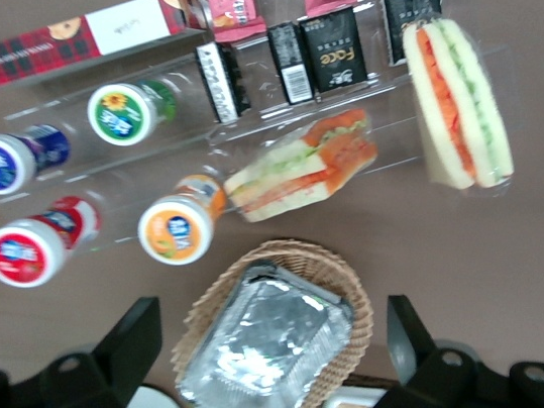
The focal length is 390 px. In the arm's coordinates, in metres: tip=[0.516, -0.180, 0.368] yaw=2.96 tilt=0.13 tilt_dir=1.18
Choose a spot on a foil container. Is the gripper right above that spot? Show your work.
Foil container: pixel (268, 346)
Spot straight below the gripper: (294, 190)
Offset right in the picture ≈ -0.049 m
Offset up in the picture ≈ -0.272 m
Picture right, in the arm's axes = (cos(yaw), sin(yaw)) = (cos(2.96), sin(2.96)) = (-0.984, 0.181)
Picture up, in the arm's axes = (-sin(yaw), cos(yaw)) = (-0.181, -0.984)
Move = offset right × picture right + offset up × picture up = -0.049 × (-0.984, 0.181) + (-0.272) × (-0.181, -0.984) = (0.097, 0.259) m
Goal = tip + move = (0.516, -0.180) + (0.097, 0.259) = (0.613, 0.079) m
Length of the move = √(0.097² + 0.259²) = 0.277 m
Lined up (within 0.02 m)? 0.277 ≥ 0.02, so no
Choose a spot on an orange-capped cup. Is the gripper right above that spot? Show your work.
Orange-capped cup: pixel (176, 230)
Spot straight below the gripper: (294, 190)
Offset right in the picture ≈ -0.093 m
Offset up in the picture ≈ -0.033 m
Picture right, in the arm's axes = (cos(yaw), sin(yaw)) = (cos(2.96), sin(2.96)) = (-0.984, 0.181)
Picture up, in the arm's axes = (-sin(yaw), cos(yaw)) = (-0.181, -0.984)
Move = offset right × picture right + offset up × picture up = -0.093 × (-0.984, 0.181) + (-0.033) × (-0.181, -0.984) = (0.097, 0.016) m
Goal = tip + move = (0.516, -0.180) + (0.097, 0.016) = (0.613, -0.164) m
Length of the move = √(0.097² + 0.016²) = 0.098 m
Lined up (within 0.02 m)? 0.098 ≥ 0.02, so no
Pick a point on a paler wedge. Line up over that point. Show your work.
Paler wedge: pixel (462, 105)
Spot straight below the gripper: (294, 190)
Offset right in the picture ≈ 0.126 m
Offset up in the picture ≈ 0.059 m
Picture right, in the arm's axes = (cos(yaw), sin(yaw)) = (cos(2.96), sin(2.96)) = (-0.984, 0.181)
Picture up, in the arm's axes = (-sin(yaw), cos(yaw)) = (-0.181, -0.984)
Move = offset right × picture right + offset up × picture up = 0.126 × (-0.984, 0.181) + 0.059 × (-0.181, -0.984) = (-0.135, -0.035) m
Goal = tip + move = (0.516, -0.180) + (-0.135, -0.035) = (0.381, -0.215) m
Length of the move = √((-0.135)² + (-0.035)²) = 0.139 m
Lined up to begin with (within 0.02 m)? 0.139 ≥ 0.02, so no
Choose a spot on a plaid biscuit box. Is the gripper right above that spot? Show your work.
Plaid biscuit box: pixel (34, 51)
Spot straight below the gripper: (294, 190)
Offset right in the picture ≈ -0.262 m
Offset up in the picture ≈ 0.109 m
Picture right, in the arm's axes = (cos(yaw), sin(yaw)) = (cos(2.96), sin(2.96)) = (-0.984, 0.181)
Picture up, in the arm's axes = (-sin(yaw), cos(yaw)) = (-0.181, -0.984)
Move = offset right × picture right + offset up × picture up = -0.262 × (-0.984, 0.181) + 0.109 × (-0.181, -0.984) = (0.238, -0.155) m
Goal = tip + move = (0.516, -0.180) + (0.238, -0.155) = (0.754, -0.335) m
Length of the move = √(0.238² + (-0.155)²) = 0.284 m
Lined up (within 0.02 m)? 0.284 ≥ 0.02, so no
